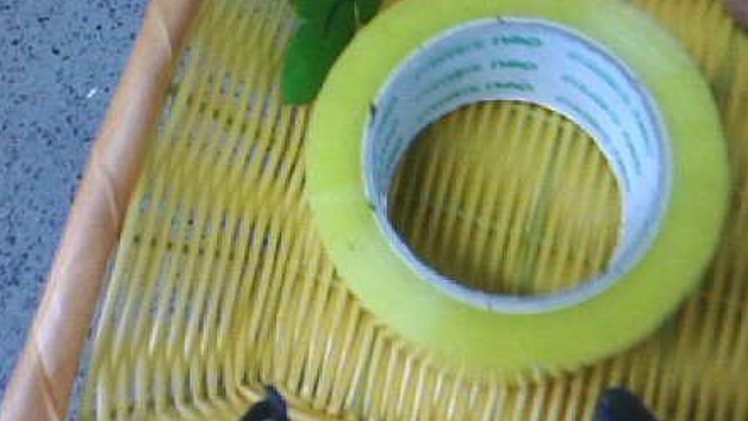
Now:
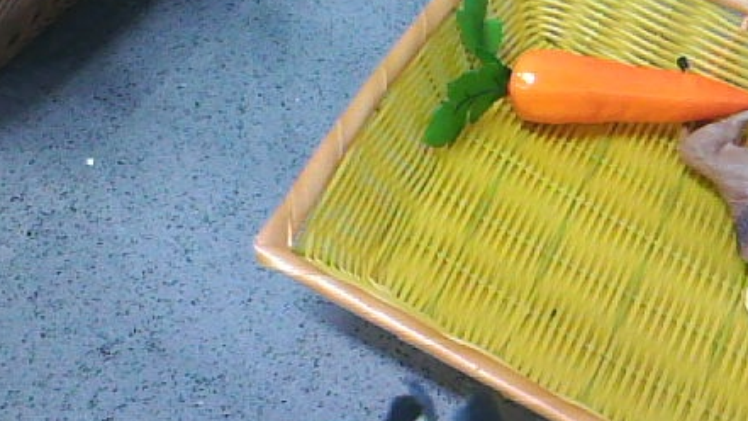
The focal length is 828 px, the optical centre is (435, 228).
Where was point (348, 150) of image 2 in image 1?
[132, 190]
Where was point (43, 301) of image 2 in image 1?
out of view
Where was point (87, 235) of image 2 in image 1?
out of view
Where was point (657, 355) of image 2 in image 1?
[736, 392]
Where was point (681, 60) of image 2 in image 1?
out of view
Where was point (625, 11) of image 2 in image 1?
out of view
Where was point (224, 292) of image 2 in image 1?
out of view
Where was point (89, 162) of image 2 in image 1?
out of view
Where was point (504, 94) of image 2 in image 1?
out of view
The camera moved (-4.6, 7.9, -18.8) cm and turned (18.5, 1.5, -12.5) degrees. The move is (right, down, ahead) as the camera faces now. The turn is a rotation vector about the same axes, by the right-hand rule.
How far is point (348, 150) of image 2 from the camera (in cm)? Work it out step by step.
In image 1: (132, 190)
Lens distortion: small
With the camera's turn undone = (132, 190) rotated by (-18.5, -1.5, 12.5) degrees = (85, 391)
Disparity in x = 85 - 348 = -263 px
Pixels from centre = 85 - 435 = -350 px
Depth = (focal length · move right - pixels from centre · move ahead) / disparity = (828 · (-4.6) - (-350) · (-18.8)) / (-263) = (-3808.8 - 6580) / (-263) = -10388.8 / (-263) = 39.5 cm
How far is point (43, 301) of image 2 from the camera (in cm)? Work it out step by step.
In image 1: out of view, so can't triangulate
Depth by eye ≈ 40.5 cm
